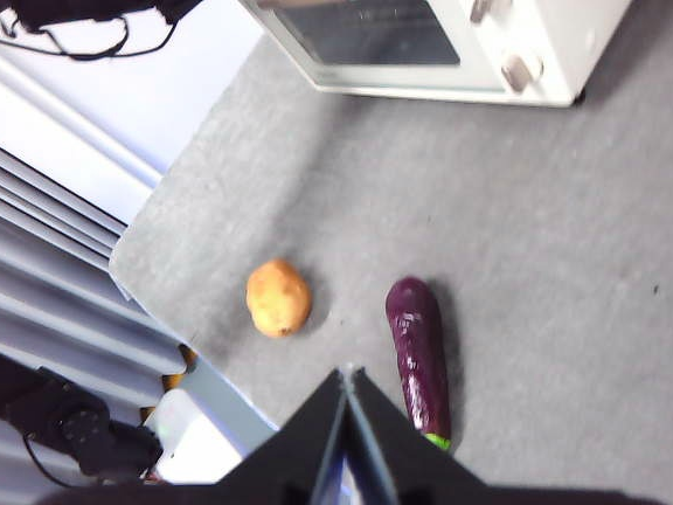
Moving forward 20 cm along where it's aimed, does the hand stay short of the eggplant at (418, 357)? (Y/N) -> Y
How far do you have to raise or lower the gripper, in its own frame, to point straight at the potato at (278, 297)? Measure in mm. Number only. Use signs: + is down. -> 134
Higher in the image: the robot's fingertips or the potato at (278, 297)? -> the potato at (278, 297)
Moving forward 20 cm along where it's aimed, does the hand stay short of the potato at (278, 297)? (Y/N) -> Y
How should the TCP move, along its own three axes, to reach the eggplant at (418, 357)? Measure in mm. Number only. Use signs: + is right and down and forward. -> (55, 140, 256)
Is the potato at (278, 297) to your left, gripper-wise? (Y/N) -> Y
